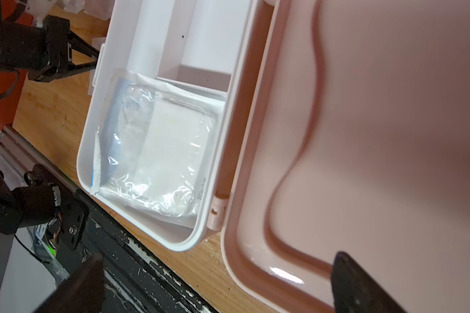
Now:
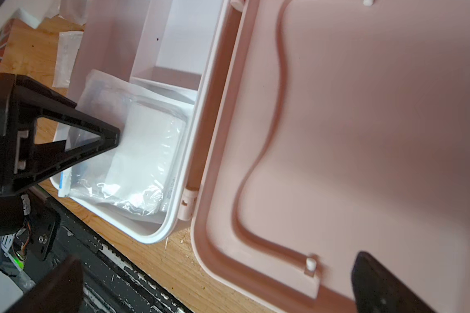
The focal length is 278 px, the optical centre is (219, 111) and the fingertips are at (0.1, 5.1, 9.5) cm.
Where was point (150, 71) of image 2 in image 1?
[176, 70]
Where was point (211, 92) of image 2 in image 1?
[242, 91]
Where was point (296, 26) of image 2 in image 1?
[335, 19]
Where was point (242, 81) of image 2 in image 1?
[274, 79]
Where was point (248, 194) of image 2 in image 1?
[282, 200]
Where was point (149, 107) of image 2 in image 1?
[176, 104]
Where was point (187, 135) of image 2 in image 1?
[218, 134]
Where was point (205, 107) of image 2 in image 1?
[235, 107]
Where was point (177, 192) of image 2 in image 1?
[208, 195]
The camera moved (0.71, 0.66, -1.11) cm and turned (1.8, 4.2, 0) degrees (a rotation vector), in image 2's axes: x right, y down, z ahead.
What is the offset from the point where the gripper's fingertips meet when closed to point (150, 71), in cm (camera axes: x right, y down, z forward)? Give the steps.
Same point in image 1: (176, 70)
Lens distortion: small
With the camera's turn undone = (176, 70) rotated by (-1.8, -4.2, 0) degrees = (155, 78)
Shift in y = 78 - 71 = 7 px, too small to triangulate
Depth by eye ≈ 25.6 cm
Right of the camera ≈ -6.3 cm
Down from the camera ≈ -3.4 cm
From the fingertips = (right, down, depth) - fingertips = (-6.3, -3.4, 25.6) - (0.1, 5.1, 9.5) = (-6.4, -8.5, 16.1) cm
Between the fingers? no
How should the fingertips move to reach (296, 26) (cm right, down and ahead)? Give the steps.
Same point in image 1: (335, 19)
Lens distortion: small
With the camera's turn undone = (335, 19) rotated by (-1.8, -4.2, 0) degrees = (311, 31)
Shift in x = 311 - 296 = 15 px
Pixels from centre = 311 - 219 = 92 px
Depth = (focal length · move right - pixels from centre · move ahead) / shift = (278 · 0.71 - 92 · (-1.11)) / 15 = (197.38 - (-102.12)) / 15 = 299.5 / 15 = 20.0 cm
Right of the camera ≈ 5.5 cm
Down from the camera ≈ -5.7 cm
From the fingertips = (right, down, depth) - fingertips = (5.5, -5.7, 20.0) - (0.1, 5.1, 9.5) = (5.4, -10.8, 10.5) cm
Between the fingers? no
